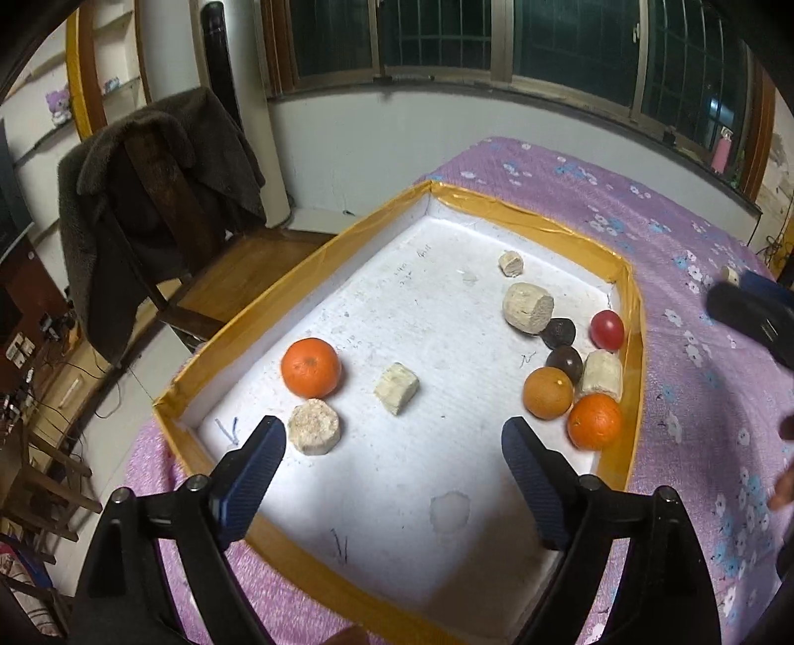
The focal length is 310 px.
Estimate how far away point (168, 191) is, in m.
0.537
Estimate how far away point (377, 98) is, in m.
1.128
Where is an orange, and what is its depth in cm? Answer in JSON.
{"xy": [311, 367], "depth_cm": 15.5}
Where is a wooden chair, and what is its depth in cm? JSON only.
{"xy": [163, 198], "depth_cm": 53.1}
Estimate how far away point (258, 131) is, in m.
1.262
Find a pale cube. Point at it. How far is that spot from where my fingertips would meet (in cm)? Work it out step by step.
Where the fingertips would meet: at (393, 415), depth ≈ 13.1 cm
Pale cube: at (396, 387), depth ≈ 16.4 cm
Forward = object depth - fingertip depth = 16.4 - 13.1 = 3.3 cm
Right of the fingertips ≈ 0.2 cm
Down from the fingertips ≈ -0.7 cm
Total distance = √(forward² + right² + down²) = √(3.3² + 0.2² + (-0.7)²) = 3.4 cm
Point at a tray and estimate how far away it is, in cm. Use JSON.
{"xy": [525, 218], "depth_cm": 25.0}
